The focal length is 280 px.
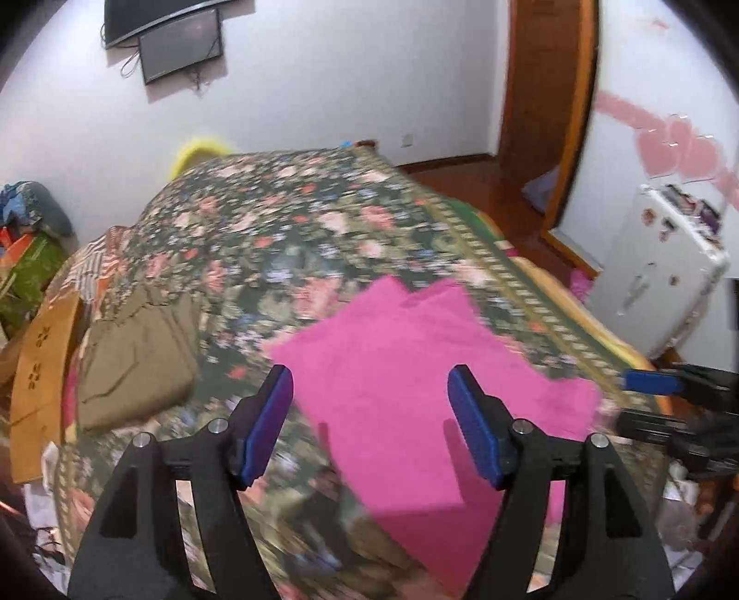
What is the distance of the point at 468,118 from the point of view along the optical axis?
174.4 cm

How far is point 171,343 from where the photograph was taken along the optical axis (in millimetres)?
278

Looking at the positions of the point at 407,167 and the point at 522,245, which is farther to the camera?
the point at 407,167

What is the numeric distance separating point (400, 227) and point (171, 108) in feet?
4.458

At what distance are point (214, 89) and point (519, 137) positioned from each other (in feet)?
6.669

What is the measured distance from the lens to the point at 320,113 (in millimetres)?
1299

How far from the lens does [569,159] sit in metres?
0.912

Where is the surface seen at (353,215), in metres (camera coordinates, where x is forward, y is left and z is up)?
(0.417, 0.027, 0.124)

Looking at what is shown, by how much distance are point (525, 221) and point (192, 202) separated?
1618mm

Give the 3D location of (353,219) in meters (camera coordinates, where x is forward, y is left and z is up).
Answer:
(0.409, 0.026, 0.115)

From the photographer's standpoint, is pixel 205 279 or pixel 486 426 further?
pixel 205 279

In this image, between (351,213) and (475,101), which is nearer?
(351,213)

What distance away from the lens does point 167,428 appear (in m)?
0.220

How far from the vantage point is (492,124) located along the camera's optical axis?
73.13 inches

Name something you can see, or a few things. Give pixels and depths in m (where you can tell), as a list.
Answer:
- white cabinet (656, 277)
- floral bedspread (285, 231): 0.375 m
- olive garment (139, 355): 0.254 m
- pink shirt (415, 393)

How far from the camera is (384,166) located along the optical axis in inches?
22.26

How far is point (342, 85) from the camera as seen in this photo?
1234 millimetres

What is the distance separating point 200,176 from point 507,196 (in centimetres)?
177.1
